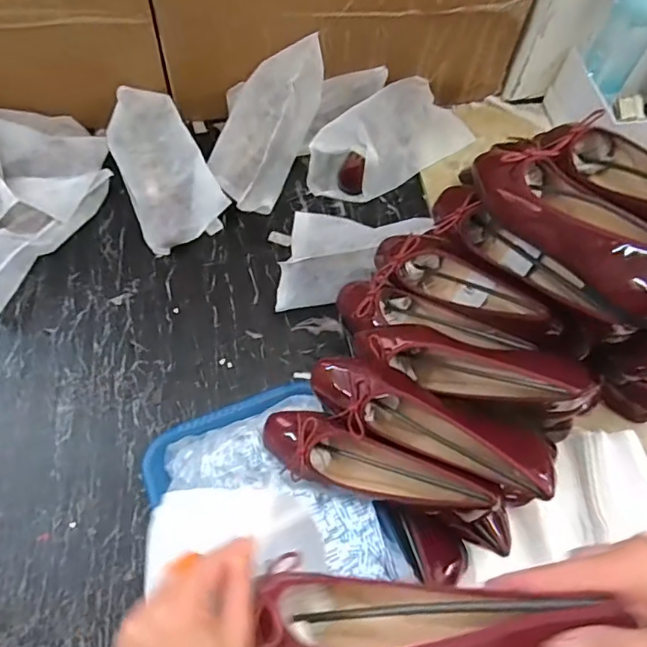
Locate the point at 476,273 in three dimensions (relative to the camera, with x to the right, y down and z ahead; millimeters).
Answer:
(173, -56, 602)

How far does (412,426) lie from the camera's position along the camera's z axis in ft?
1.849

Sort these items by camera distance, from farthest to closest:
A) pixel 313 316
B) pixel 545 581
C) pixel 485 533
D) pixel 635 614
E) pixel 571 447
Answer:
pixel 313 316 > pixel 571 447 > pixel 485 533 > pixel 545 581 > pixel 635 614

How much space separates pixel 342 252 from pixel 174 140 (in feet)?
1.173

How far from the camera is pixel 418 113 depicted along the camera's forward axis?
0.920m

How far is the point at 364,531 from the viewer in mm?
594

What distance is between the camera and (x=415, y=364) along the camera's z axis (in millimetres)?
612

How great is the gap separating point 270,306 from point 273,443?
0.255m

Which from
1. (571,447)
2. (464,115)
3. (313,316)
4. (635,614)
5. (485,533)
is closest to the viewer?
(635,614)

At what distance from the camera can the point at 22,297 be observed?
31.49 inches

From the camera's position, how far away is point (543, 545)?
0.624 meters

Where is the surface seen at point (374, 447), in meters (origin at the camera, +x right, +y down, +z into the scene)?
(0.056, 0.136, 0.586)

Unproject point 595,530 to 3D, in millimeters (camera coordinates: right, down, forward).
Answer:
(324, 246, 631)

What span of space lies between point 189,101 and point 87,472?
73.1 cm

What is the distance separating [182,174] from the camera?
848 mm

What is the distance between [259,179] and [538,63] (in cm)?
53.3

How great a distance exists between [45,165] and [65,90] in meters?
0.174

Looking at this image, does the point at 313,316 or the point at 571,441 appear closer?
the point at 571,441

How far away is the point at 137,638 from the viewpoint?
29.1cm

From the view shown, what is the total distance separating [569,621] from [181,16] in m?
1.010

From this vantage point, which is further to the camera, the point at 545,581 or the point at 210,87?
the point at 210,87

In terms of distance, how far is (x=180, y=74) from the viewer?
1.006 metres

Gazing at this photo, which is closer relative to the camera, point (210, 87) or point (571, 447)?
point (571, 447)
